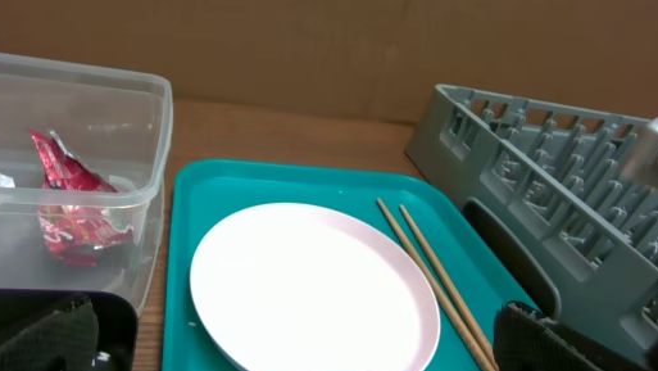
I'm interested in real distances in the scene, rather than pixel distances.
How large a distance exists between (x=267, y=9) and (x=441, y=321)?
0.43 m

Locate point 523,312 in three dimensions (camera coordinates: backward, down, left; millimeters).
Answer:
(-89, 26, -40)

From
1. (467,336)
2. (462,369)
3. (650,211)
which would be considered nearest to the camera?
(462,369)

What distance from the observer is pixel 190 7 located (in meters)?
0.51

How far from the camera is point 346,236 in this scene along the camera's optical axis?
0.38m

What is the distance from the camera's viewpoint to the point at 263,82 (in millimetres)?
597

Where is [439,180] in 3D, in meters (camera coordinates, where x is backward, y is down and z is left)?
(-0.536, -0.007, -0.137)

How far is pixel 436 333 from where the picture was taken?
0.31 meters

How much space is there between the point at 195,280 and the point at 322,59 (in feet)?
1.35

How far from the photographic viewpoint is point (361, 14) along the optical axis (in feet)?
1.90

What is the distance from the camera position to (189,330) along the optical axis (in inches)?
10.73

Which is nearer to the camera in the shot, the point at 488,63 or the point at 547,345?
the point at 547,345

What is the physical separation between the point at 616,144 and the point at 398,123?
1.078ft

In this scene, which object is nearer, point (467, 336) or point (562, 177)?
point (467, 336)

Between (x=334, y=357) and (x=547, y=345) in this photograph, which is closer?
(x=547, y=345)

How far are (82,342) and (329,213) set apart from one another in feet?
1.00

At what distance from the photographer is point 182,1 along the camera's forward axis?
0.51m

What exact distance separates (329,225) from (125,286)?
0.18 m

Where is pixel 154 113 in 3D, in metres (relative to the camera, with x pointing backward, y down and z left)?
(-0.348, -0.062, 0.151)

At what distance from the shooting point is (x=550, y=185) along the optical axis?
15.45 inches

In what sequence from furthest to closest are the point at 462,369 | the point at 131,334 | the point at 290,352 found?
the point at 462,369 > the point at 290,352 > the point at 131,334

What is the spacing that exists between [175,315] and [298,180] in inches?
8.61

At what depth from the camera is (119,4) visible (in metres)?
0.49
